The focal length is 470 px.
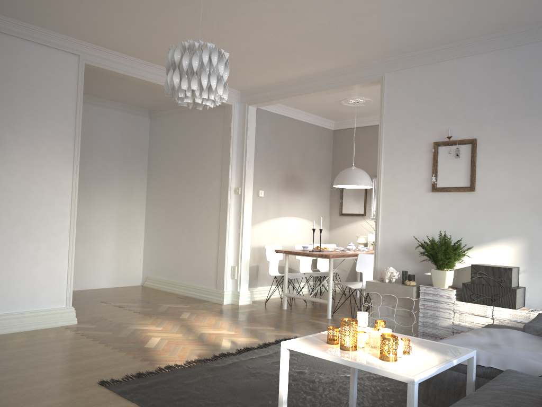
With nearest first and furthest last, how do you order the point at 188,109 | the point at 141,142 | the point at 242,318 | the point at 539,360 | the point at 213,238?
1. the point at 539,360
2. the point at 242,318
3. the point at 213,238
4. the point at 188,109
5. the point at 141,142

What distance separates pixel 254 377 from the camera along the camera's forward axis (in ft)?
10.9

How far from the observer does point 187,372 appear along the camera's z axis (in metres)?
3.34

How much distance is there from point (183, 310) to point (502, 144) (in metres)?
3.83

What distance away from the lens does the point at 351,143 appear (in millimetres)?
7583

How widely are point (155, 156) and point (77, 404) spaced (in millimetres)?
5126

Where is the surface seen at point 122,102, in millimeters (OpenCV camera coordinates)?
(-2229, -1625, 7045)

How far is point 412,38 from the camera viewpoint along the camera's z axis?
420 cm

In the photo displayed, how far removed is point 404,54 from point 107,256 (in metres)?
5.00

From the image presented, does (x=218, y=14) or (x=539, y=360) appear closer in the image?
(x=539, y=360)

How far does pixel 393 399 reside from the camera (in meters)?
2.98

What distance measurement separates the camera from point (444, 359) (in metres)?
2.16

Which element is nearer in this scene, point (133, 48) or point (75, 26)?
point (75, 26)

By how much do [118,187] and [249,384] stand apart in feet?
15.8

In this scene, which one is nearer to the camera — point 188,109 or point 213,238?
point 213,238

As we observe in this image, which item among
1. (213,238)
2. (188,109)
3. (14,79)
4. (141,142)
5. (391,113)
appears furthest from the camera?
(141,142)

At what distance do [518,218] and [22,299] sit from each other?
443 centimetres

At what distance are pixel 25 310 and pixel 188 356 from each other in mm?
1747

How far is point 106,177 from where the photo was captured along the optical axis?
7.02 m

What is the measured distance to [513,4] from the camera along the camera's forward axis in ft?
11.4

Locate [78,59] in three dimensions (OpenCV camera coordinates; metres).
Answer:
(-1.92, -1.51, 4.67)

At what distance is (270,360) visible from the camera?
3.71 meters

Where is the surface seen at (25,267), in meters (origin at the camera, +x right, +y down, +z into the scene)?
(-2.27, 0.52, 4.34)
